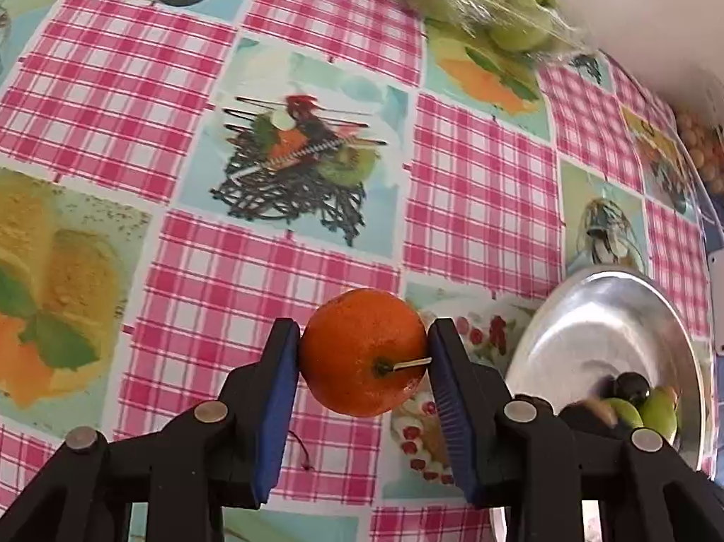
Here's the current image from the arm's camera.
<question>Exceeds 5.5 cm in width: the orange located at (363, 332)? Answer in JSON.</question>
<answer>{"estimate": false}</answer>
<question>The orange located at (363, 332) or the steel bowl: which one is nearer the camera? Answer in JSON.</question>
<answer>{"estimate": "orange"}</answer>
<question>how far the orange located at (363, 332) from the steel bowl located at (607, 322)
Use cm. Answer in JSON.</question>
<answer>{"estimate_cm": 24.6}</answer>
